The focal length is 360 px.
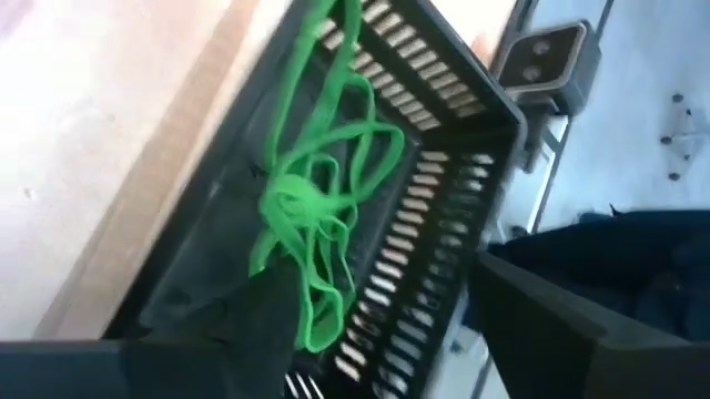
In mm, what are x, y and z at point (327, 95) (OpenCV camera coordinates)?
(-13, -47, 156)

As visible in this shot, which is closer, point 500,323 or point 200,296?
point 500,323

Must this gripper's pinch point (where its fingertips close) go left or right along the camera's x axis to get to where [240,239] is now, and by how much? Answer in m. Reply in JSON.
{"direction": "left", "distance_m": 0.058}

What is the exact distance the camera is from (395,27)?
0.438 ft

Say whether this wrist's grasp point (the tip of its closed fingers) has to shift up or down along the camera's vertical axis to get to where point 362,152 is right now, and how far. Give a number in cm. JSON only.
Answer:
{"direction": "up", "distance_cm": 4.3}

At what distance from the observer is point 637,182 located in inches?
103.65

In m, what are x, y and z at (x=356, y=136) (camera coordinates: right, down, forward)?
(0.000, -0.031, 0.168)

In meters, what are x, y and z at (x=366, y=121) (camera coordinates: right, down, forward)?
(0.004, -0.038, 0.168)

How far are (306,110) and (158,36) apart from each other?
0.060m

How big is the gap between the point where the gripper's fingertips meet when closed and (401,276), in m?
0.062

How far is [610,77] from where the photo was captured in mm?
2289

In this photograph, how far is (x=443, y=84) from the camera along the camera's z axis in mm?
152

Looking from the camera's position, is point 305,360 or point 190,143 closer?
point 190,143

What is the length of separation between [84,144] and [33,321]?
5.8 cm

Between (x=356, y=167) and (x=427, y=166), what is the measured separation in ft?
0.128

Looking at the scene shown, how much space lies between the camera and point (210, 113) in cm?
13.8

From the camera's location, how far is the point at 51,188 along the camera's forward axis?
11.2cm

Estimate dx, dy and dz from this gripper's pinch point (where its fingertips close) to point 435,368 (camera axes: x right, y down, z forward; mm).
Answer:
(21, 46, 31)

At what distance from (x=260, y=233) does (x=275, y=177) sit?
2.5cm

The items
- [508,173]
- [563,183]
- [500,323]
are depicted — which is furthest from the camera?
[563,183]

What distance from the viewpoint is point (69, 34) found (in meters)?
0.113

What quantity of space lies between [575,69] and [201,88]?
0.184m

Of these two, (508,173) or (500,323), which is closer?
(500,323)

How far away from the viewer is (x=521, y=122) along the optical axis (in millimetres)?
160

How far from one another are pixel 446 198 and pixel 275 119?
8.5 cm

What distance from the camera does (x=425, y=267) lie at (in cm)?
16.2

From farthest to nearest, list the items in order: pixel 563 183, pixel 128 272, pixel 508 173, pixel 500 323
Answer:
pixel 563 183
pixel 508 173
pixel 128 272
pixel 500 323
